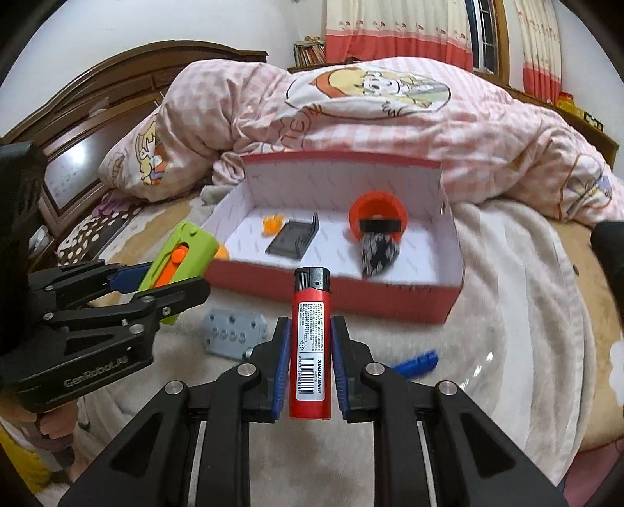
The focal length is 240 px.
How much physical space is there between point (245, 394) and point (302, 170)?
0.289 meters

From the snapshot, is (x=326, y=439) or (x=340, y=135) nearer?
(x=326, y=439)

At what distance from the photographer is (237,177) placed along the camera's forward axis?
39.4 cm

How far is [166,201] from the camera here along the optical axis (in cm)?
48.4

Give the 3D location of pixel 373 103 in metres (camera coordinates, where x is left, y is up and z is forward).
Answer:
(-0.097, 0.251, 0.310)

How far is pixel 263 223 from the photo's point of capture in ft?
1.011

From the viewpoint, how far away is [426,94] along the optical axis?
1.053 feet

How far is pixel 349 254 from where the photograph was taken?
268 mm

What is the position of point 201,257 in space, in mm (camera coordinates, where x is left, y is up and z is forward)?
(73, 3, 146)

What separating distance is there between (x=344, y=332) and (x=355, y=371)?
26 mm

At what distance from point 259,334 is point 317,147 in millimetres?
288

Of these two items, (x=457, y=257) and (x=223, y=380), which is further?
(x=457, y=257)

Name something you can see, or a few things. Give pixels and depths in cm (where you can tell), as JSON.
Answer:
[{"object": "black tray", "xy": [291, 244], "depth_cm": 28.3}, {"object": "red lighter", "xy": [311, 343], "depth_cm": 10.8}, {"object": "grey block", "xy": [232, 335], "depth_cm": 19.8}, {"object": "blanket", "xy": [507, 312], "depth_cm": 17.7}, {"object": "orange ring", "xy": [377, 211]}]

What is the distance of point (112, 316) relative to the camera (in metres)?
0.081

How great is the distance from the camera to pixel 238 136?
15.64 inches

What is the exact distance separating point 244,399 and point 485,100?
60.3 centimetres

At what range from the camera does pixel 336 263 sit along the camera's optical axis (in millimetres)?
260

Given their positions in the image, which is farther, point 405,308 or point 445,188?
point 445,188
